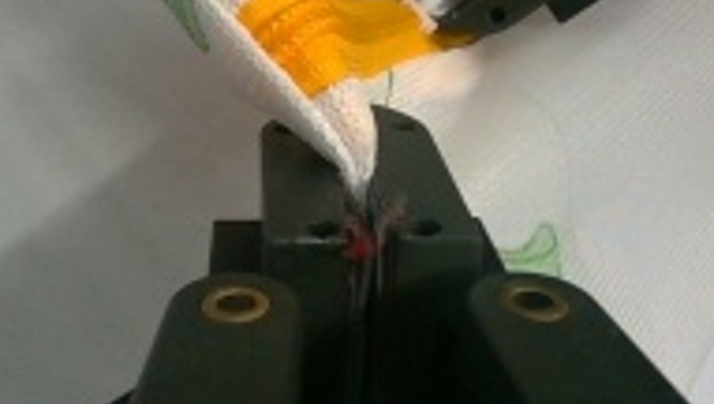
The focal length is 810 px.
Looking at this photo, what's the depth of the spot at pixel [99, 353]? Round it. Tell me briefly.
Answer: The range from the camera to the spot at pixel [99, 353] is 11 centimeters.
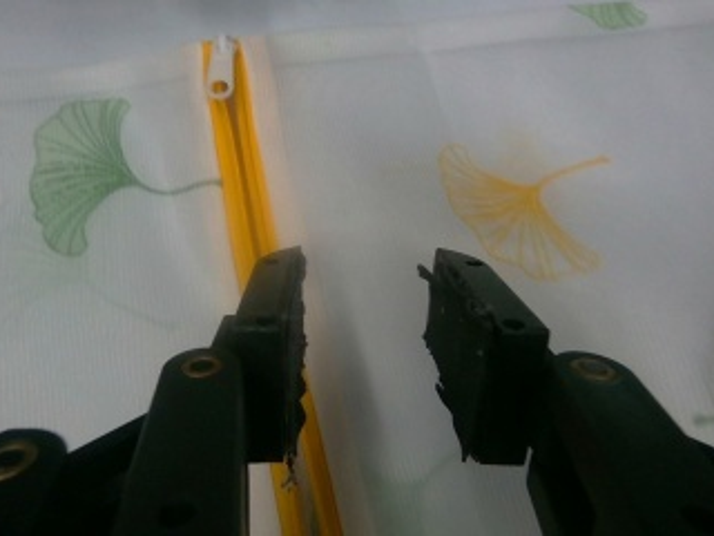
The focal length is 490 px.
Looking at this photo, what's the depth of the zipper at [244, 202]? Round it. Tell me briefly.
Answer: The range from the camera to the zipper at [244, 202] is 15 centimeters.
